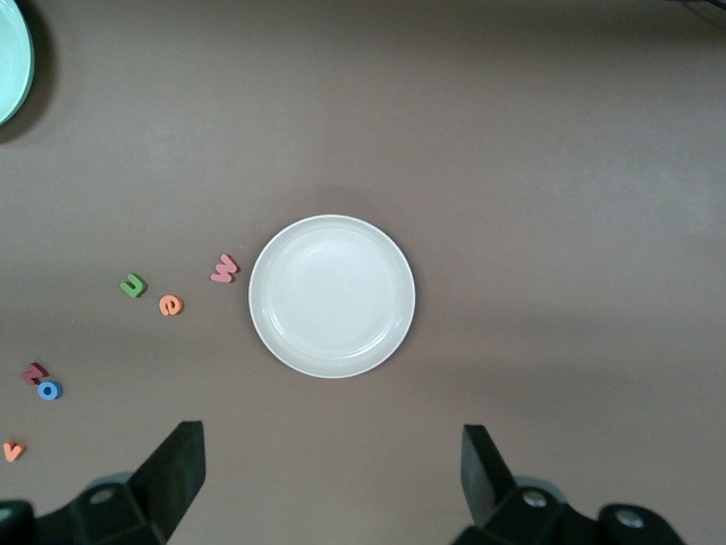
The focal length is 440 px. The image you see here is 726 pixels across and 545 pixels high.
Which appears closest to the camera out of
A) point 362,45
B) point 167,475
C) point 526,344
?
point 167,475

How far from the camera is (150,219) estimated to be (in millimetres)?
545

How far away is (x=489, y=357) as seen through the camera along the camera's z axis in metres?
0.562

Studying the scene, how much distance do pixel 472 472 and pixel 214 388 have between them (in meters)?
0.505

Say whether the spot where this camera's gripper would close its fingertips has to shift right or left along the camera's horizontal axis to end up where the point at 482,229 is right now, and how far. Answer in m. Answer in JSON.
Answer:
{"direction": "right", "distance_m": 0.155}

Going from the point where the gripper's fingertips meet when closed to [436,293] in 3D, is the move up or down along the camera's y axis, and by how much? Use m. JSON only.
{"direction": "up", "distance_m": 0.036}

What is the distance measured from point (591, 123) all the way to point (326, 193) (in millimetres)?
331

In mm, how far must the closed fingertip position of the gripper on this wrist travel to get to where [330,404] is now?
426

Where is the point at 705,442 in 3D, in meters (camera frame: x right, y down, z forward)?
(0.446, 0.221, 0.571)

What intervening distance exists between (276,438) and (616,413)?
448 mm

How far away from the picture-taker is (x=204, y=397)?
575mm

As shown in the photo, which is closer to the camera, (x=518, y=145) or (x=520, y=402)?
(x=518, y=145)

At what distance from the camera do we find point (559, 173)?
1.743ft

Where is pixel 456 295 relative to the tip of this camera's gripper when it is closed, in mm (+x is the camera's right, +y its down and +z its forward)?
(125, -33, 388)

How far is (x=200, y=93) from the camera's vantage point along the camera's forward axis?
524 mm

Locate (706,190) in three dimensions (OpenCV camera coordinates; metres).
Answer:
(0.416, -0.103, 0.532)

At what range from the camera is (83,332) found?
0.566m

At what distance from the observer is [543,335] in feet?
1.828

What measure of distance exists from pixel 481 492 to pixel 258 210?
1.548ft

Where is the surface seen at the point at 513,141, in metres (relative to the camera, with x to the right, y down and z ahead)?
(0.178, -0.160, 0.527)

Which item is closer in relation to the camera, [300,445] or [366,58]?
[366,58]

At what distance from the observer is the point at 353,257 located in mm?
537

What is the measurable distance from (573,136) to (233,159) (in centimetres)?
41.3

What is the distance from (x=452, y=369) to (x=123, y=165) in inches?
19.08

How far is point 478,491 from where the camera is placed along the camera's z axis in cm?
12.7

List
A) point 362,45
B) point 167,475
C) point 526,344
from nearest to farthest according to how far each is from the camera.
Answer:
point 167,475, point 362,45, point 526,344
